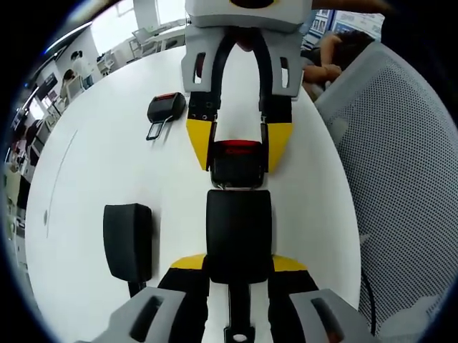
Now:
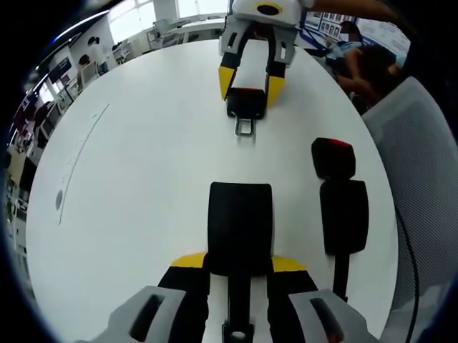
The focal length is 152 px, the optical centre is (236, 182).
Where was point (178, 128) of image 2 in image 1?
[112, 153]
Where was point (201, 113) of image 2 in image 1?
[129, 136]
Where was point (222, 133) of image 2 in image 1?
[138, 153]
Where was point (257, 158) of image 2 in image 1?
[158, 174]
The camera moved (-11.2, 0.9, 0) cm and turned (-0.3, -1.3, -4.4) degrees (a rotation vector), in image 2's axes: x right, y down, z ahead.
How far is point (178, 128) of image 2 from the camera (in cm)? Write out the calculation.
Same point in image 1: (112, 153)
Lens distortion: too large to triangulate
Depth by eye ≈ 18.3 cm
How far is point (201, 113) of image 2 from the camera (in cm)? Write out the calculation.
Same point in image 1: (129, 136)
Lens distortion: too large to triangulate
Depth by eye ≈ 19.4 cm
